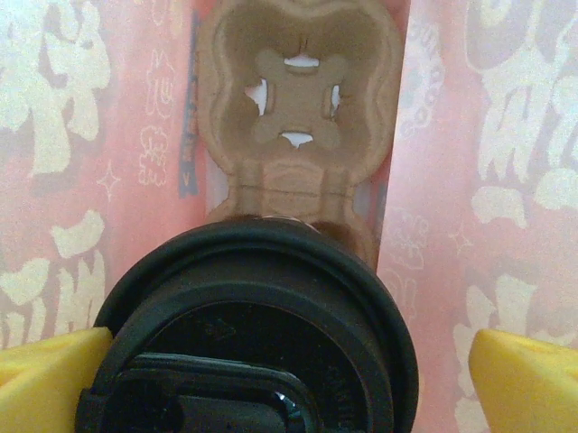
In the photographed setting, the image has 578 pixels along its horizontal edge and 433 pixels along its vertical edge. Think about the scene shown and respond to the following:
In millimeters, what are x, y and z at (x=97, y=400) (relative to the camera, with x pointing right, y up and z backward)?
(-44, -42, -78)

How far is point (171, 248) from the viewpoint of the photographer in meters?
0.09

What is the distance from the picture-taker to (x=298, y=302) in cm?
7.6

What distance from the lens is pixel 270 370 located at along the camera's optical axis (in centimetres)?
7.8

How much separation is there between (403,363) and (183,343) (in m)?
0.06

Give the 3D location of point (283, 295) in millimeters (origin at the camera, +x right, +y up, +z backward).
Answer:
(-2, -18, -76)

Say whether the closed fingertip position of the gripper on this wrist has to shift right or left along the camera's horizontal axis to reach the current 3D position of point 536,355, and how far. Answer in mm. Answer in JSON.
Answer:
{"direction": "right", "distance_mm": 51}

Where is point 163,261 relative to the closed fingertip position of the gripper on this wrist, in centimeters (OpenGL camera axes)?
(-3.5, 2.2, -0.1)

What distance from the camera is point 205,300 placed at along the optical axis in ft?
0.25

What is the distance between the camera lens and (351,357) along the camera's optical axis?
0.254 ft

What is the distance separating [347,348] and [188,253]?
1.86 inches

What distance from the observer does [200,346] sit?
0.259 ft

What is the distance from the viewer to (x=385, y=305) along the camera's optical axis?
3.62 inches

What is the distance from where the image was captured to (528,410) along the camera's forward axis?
2.84 inches

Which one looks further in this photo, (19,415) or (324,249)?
(324,249)

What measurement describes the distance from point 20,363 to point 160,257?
3.6cm

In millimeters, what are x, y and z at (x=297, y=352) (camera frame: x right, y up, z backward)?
(1, -31, -79)

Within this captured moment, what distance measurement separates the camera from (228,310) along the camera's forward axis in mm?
78

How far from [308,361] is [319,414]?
0.042 feet

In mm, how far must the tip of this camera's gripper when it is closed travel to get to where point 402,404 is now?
34
